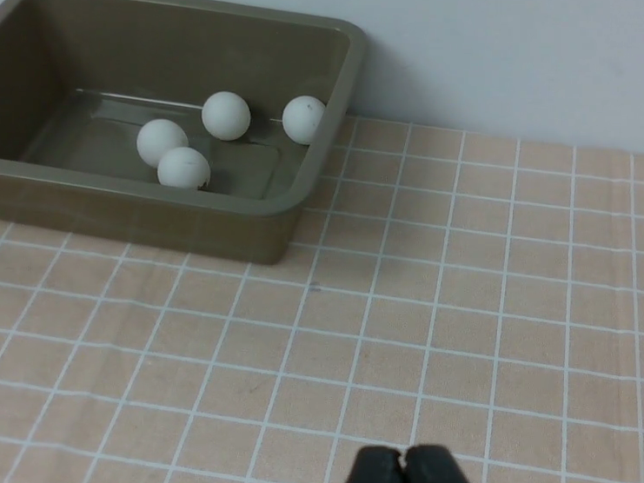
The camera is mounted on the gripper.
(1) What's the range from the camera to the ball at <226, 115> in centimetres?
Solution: 64.9 cm
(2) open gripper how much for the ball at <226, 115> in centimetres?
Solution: 4.0 cm
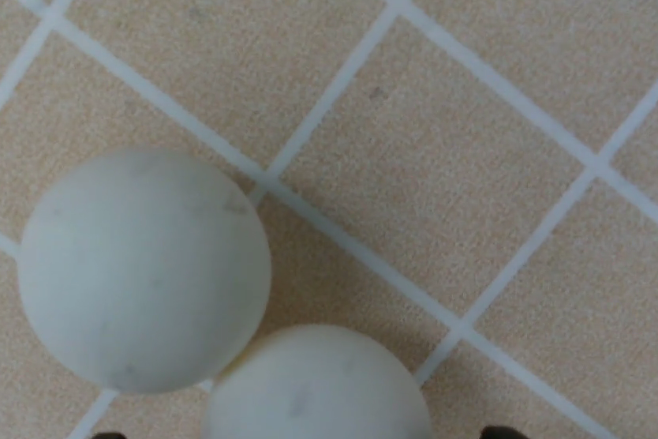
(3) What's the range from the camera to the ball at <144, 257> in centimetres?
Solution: 10.1 cm
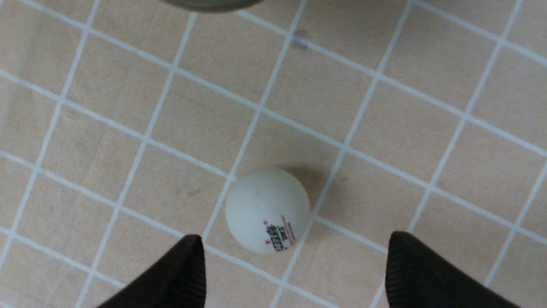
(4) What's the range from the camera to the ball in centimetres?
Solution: 17.0 cm
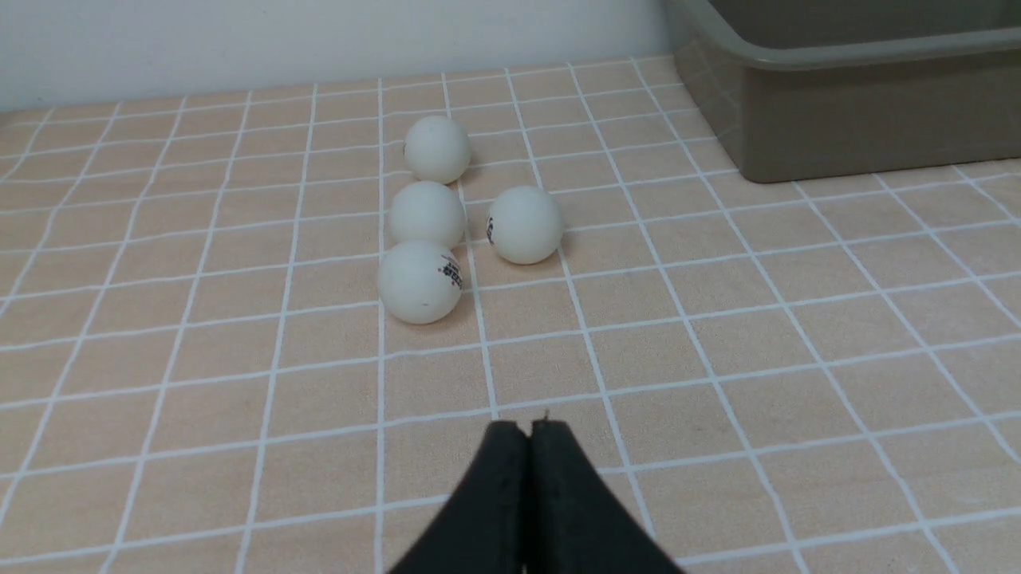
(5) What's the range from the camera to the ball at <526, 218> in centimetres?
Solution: 35.7 cm
